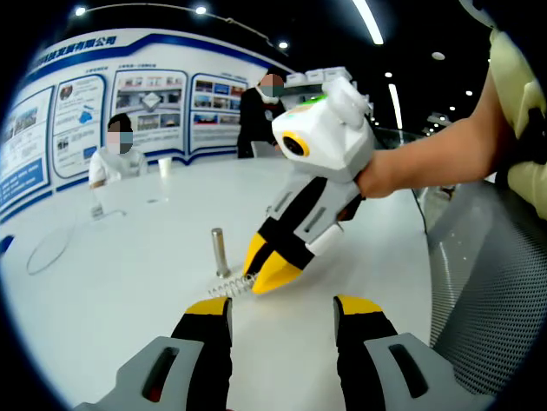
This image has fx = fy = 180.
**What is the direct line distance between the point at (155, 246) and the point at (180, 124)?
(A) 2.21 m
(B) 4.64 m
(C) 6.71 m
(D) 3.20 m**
(A)

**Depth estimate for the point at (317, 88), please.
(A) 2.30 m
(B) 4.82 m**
(A)

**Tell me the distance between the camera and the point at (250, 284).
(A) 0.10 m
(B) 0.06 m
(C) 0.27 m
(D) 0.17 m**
(D)

